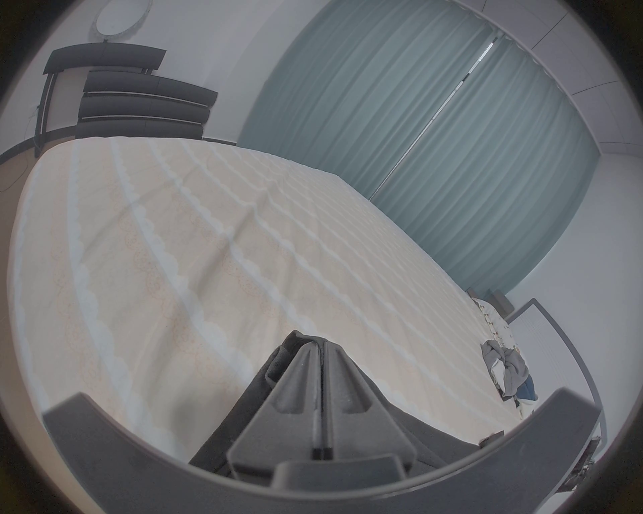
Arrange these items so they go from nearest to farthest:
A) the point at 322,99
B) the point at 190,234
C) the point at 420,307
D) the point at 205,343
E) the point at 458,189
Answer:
1. the point at 205,343
2. the point at 190,234
3. the point at 420,307
4. the point at 458,189
5. the point at 322,99

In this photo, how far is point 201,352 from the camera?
101 millimetres

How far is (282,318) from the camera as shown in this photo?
16.5 cm

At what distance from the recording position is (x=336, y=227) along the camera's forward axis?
418 mm

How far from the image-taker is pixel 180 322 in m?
0.103

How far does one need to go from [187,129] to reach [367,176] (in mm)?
1791

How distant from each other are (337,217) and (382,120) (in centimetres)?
146.4

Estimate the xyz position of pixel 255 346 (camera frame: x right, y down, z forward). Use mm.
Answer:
(-55, 74, 129)

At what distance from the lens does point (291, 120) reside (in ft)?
5.240

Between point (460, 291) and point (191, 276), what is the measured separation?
1.380m

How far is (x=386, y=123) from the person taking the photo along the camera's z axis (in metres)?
1.262

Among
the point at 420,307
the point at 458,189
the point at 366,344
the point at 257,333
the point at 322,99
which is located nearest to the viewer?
the point at 257,333

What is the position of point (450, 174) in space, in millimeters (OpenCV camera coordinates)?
(1106, -712, 1180)

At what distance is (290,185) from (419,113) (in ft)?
5.096

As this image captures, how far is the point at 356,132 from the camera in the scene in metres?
1.399

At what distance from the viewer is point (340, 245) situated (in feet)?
1.174

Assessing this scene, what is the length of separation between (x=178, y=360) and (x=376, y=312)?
0.839ft

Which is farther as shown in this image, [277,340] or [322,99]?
[322,99]

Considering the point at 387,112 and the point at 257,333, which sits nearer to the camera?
the point at 257,333

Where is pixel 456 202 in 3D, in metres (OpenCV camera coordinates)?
(1.182, -0.478, 1.237)

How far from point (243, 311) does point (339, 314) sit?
116mm

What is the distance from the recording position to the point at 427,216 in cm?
138.1

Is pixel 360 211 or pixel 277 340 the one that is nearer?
pixel 277 340
